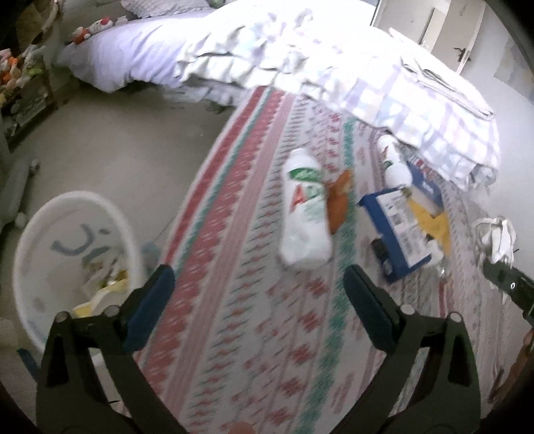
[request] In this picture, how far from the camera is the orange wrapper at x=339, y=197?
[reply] 183 millimeters
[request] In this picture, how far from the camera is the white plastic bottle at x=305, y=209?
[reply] 146 millimeters
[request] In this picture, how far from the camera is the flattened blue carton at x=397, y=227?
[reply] 163 millimeters
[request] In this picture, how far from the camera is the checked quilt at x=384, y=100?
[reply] 226 millimeters
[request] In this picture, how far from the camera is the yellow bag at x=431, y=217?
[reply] 208 millimeters
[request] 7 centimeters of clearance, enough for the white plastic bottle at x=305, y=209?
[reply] Yes
